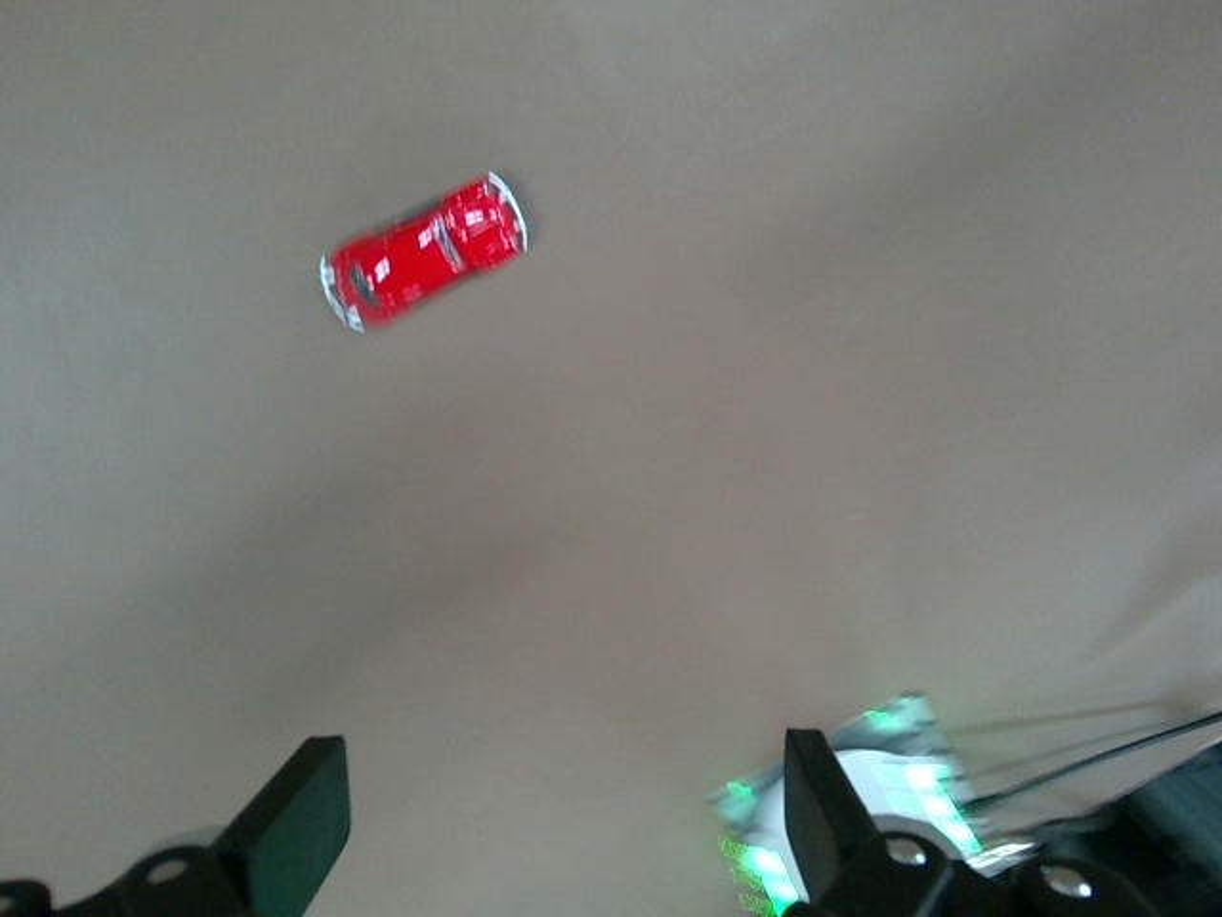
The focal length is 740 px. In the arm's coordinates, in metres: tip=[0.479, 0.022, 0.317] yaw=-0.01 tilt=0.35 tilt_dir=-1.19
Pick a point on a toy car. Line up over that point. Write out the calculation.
Toy car: pixel (384, 272)
Where the gripper would land: (526, 364)
Error right in the image ≈ -0.076 m
Error up in the image ≈ 0.059 m
Image right, in the arm's axes = (cos(yaw), sin(yaw)) = (cos(-0.01), sin(-0.01)) = (1.000, -0.010)
Image up, in the arm's axes = (-sin(yaw), cos(yaw)) = (0.010, 1.000)
Move = error right * image right + error up * image up = -0.076 * (1.000, -0.010) + 0.059 * (0.010, 1.000) = (-0.075, 0.060) m
Target = tip + move = (0.479, 0.022) + (-0.075, 0.060) = (0.404, 0.082) m
Distance to move = sqrt((-0.075)^2 + 0.060^2) = 0.096 m
Already lined up (within 0.02 m)? 0.096 >= 0.02, so no
